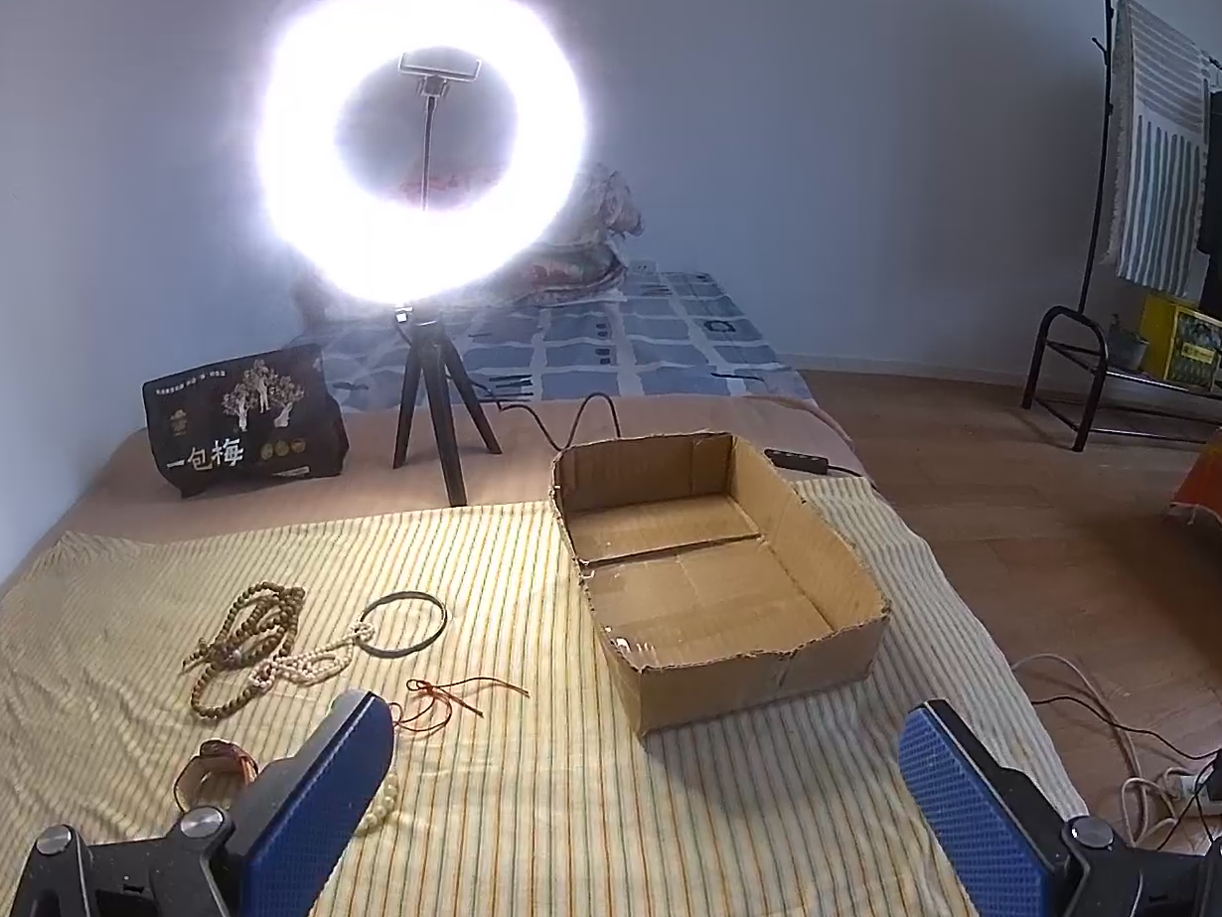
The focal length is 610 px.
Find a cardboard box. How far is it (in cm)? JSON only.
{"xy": [725, 596], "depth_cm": 45.1}
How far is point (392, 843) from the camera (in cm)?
27.7
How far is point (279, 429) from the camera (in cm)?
57.4
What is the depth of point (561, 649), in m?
0.409
